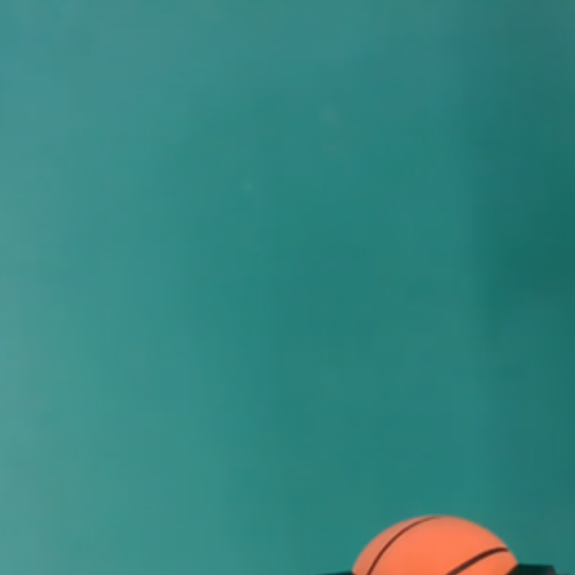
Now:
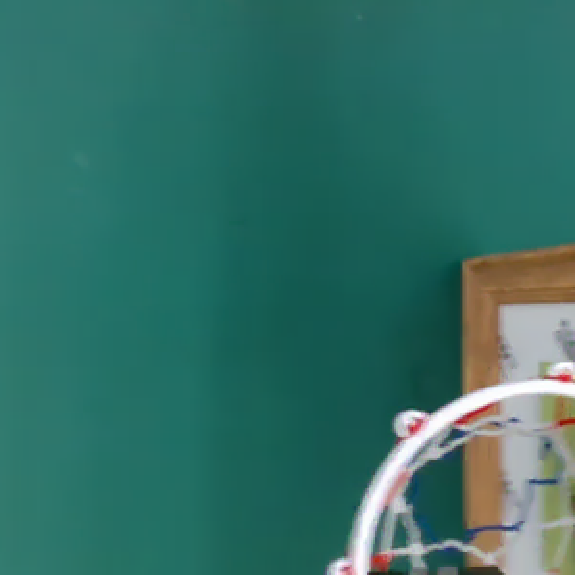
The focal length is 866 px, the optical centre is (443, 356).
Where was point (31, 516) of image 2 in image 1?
[290, 508]
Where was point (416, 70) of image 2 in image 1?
out of view
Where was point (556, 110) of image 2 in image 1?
out of view
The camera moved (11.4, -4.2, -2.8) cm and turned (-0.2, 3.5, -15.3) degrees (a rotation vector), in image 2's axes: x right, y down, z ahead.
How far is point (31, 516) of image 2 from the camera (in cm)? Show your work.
In image 1: (290, 508)
Lens distortion: small
Corrected for the turn = (290, 508) rotated by (0.2, -3.5, 15.3) degrees = (201, 454)
Disparity in x = 201 − 31 = 170 px
Pixels from centre = 201 − 443 = -242 px
Depth = (focal length × move right − pixels from centre × move ahead) / disparity = (866 × 11.4 − (-242) × (-2.8)) / 170 = (9872.4 − 677.6) / 170 = 9194.8 / 170 = 54.1 cm
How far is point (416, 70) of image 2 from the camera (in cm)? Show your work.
In image 1: out of view, so can't triangulate
Depth ≈ 54.9 cm
